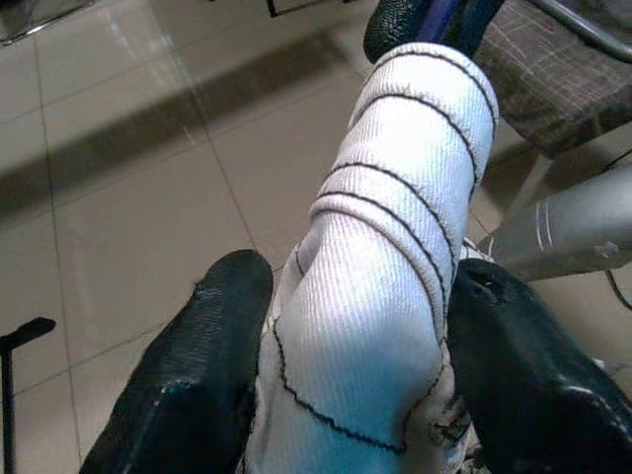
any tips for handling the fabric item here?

Grip it gently, keep the folds together.

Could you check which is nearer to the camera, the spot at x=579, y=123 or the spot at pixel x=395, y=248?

the spot at pixel x=395, y=248

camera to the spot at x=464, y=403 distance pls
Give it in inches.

approx. 3 inches

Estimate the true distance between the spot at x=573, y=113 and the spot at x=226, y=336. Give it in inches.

approx. 33 inches

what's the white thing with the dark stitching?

It's a bunched-up piece of white ribbed fabric, probably a garment.

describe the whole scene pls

A bunched white cloth with dark seams sits between two black gripper fingers, with a bluish tint on its lower part. Below is a shiny beige tiled floor. On the right there's a grey cylindrical part and a grey patterned surface with a metal tube along it.

